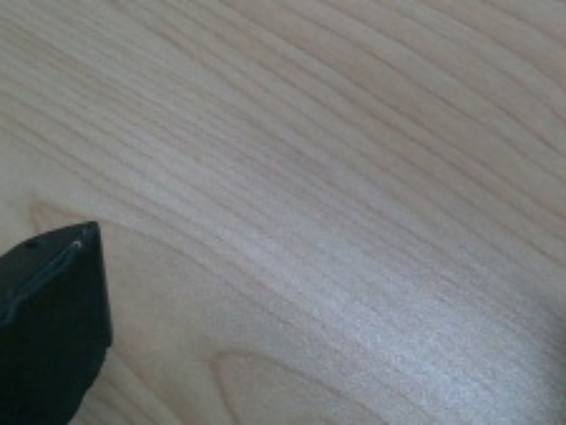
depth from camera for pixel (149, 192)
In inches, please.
5.1 inches

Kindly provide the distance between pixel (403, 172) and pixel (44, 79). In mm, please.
98 millimeters

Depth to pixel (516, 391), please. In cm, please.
10.1 centimeters

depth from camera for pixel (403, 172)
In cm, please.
12.6 centimeters

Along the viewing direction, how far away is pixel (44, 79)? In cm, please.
15.0 centimeters

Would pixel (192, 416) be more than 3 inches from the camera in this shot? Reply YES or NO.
YES

